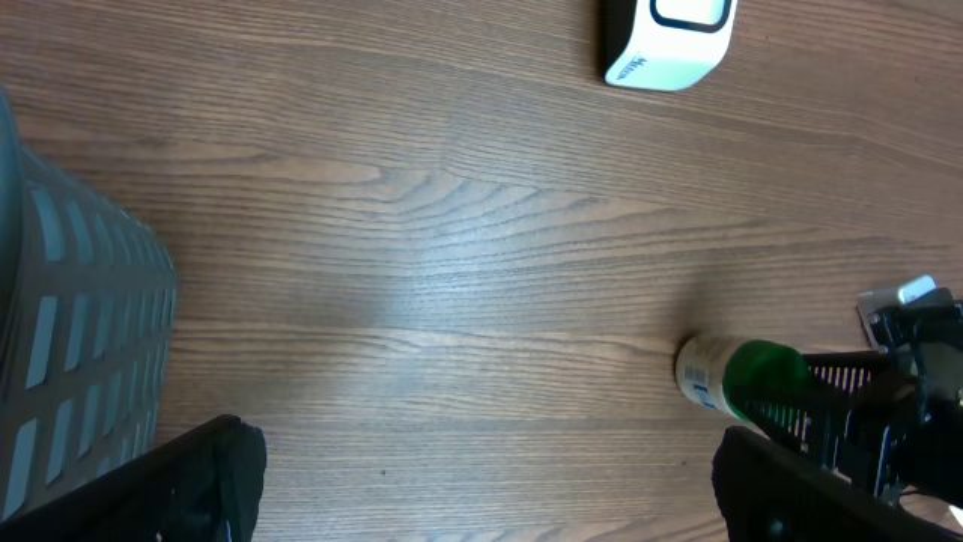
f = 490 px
**Question:** Straight-line distance, gripper fingertips to the grey slatted basket near <88, 276>, in cm?
**Answer:** 16.6cm

**Question:** left or right of the gripper, the green-lidded jar near <719, 362>?
**Answer:** right

**Question:** How much more forward travel do the fingers need to be level with the green-lidded jar near <719, 362>, in cm?
**Answer:** 25.2cm

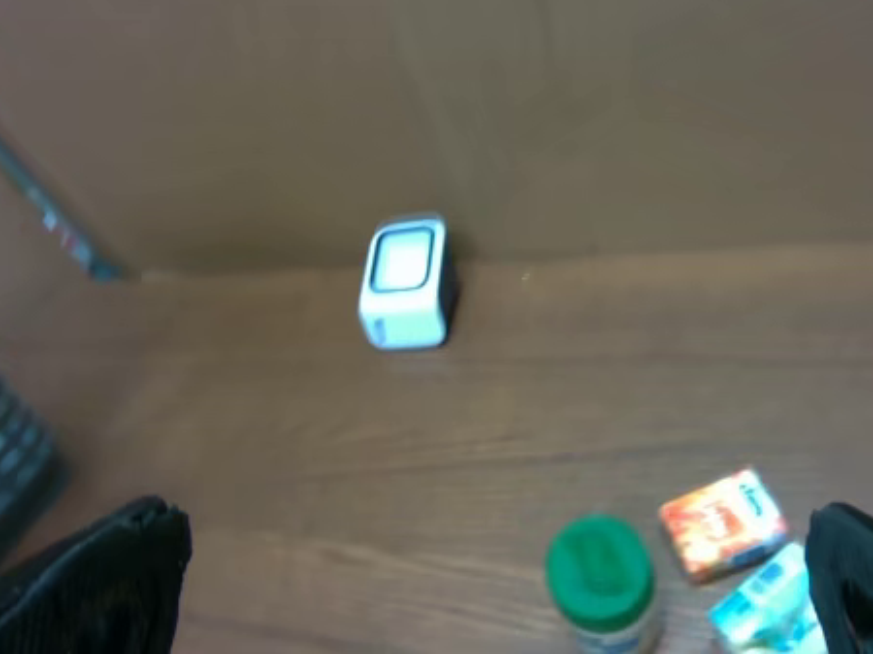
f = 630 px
**Question:** Straight-line distance, gripper fingertips to the green-lidded jar near <598, 563>, in cm?
**Answer:** 32.0cm

